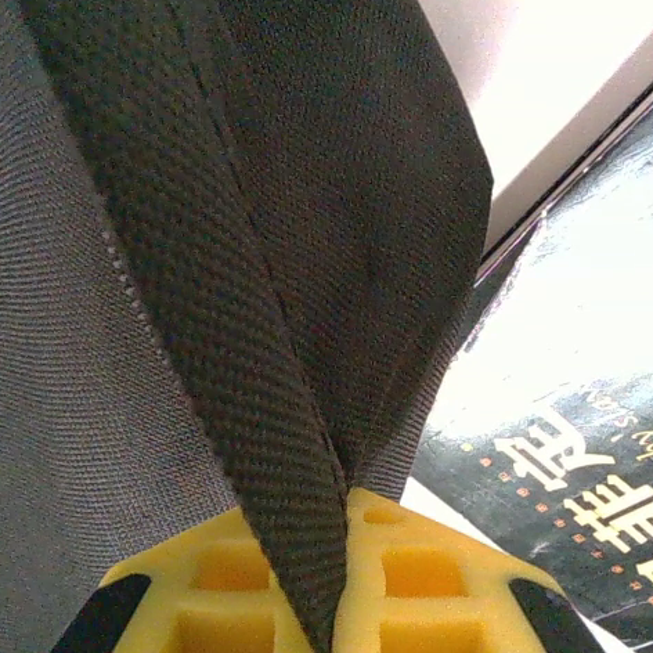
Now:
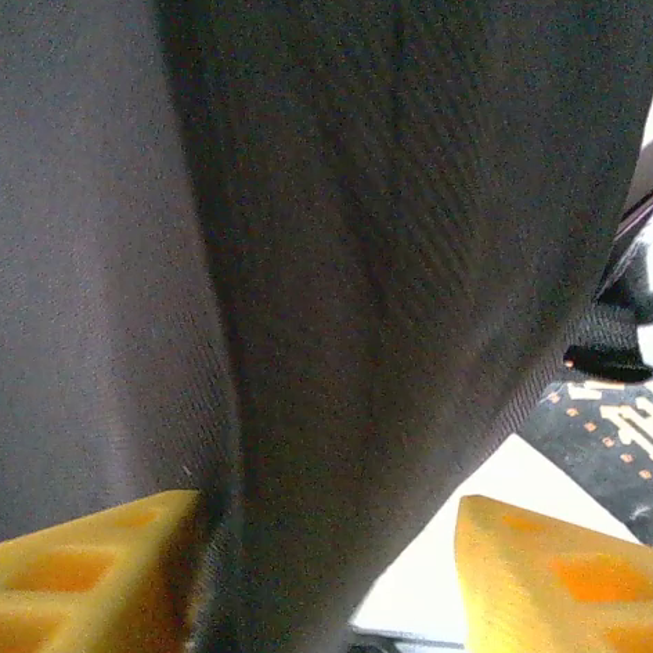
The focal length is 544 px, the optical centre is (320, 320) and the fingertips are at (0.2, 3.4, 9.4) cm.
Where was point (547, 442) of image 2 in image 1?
[442, 481]
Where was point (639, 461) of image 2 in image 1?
[535, 494]
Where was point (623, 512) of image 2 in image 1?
[522, 551]
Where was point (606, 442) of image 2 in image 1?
[502, 476]
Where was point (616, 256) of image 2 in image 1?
[500, 279]
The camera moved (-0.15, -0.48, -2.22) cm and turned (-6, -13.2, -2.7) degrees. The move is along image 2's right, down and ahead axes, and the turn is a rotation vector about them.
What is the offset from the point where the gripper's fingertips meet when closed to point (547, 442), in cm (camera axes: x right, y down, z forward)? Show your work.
Match in image 1: (442, 481)
Lens distortion: small
Corrected for the turn = (442, 481) rotated by (6, 13.2, 2.7) degrees = (571, 440)
Parallax in x = 571 - 547 = 24 px
Pixels from centre = 571 - 320 = 251 px
Depth = (focal length * move right - pixels from centre * move ahead) / parallax = (544 * (-0.15) - 251 * (-2.22)) / 24 = (-81.6 - (-557.22)) / 24 = 475.62 / 24 = 19.8 cm
Right of the camera = (x - centre x) * depth / focal length = (547 - 320) * 19.8 / 544 = 8.3 cm
Down from the camera = (y - centre y) * depth / focal length = (442 - 320) * 19.8 / 544 = 4.4 cm
From the fingertips = (right, down, depth) - fingertips = (8.3, 4.4, 19.8) - (0.2, 3.4, 9.4) = (8.1, 1.0, 10.4) cm
Is that point where the fingertips would close? no
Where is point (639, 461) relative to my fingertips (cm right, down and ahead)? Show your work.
Match in image 1: (535, 494)
Lens distortion: small
Corrected for the turn = (535, 494) rotated by (6, 13.2, 2.7) degrees = (679, 464)
Parallax in x = 679 - 639 = 40 px
Pixels from centre = 679 - 320 = 359 px
Depth = (focal length * move right - pixels from centre * move ahead) / parallax = (544 * (-0.15) - 359 * (-2.22)) / 40 = (-81.6 - (-796.98)) / 40 = 715.38 / 40 = 17.9 cm
Right of the camera = (x - centre x) * depth / focal length = (639 - 320) * 17.9 / 544 = 10.5 cm
Down from the camera = (y - centre y) * depth / focal length = (461 - 320) * 17.9 / 544 = 4.6 cm
From the fingertips = (right, down, depth) - fingertips = (10.5, 4.6, 17.9) - (0.2, 3.4, 9.4) = (10.3, 1.2, 8.5) cm
Is that point where the fingertips would close? no
